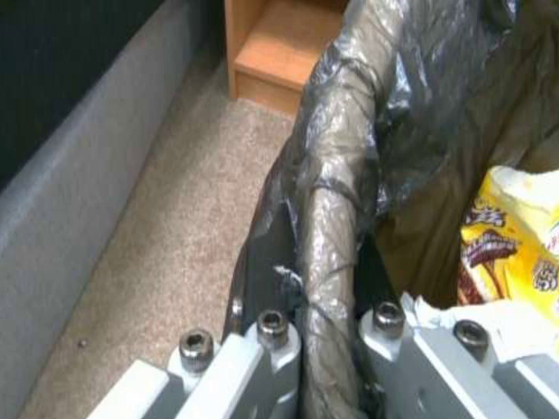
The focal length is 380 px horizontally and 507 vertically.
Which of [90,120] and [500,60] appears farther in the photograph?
[90,120]

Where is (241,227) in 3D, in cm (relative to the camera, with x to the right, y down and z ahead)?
(-6.0, 2.2, 58.6)

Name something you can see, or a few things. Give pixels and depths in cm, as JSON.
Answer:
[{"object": "yellow snack wrapper", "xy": [531, 251], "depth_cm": 24.0}]

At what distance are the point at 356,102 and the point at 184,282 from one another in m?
0.466

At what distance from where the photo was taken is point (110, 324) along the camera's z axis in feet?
1.626

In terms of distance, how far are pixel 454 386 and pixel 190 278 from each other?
1.631 feet

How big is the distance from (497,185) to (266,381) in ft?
0.680

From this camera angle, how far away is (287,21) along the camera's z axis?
0.748m

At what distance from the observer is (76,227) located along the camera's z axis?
0.467 metres

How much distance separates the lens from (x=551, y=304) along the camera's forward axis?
0.239 meters

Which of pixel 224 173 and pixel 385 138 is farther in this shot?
pixel 224 173

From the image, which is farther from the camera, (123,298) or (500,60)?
(123,298)

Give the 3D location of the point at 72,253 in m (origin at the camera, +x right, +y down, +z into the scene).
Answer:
(-0.271, 0.043, 0.470)

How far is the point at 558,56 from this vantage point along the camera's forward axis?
0.191 metres

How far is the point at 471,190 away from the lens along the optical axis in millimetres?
240

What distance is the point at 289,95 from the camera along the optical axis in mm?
690

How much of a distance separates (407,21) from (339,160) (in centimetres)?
4.5

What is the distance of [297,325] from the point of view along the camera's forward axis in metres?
0.098
